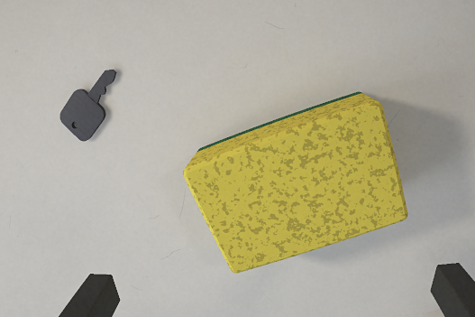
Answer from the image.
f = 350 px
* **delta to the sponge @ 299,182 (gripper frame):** 1 cm right; 1 cm up; 5 cm forward
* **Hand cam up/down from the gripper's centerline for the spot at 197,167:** Up
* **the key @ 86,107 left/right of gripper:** Left
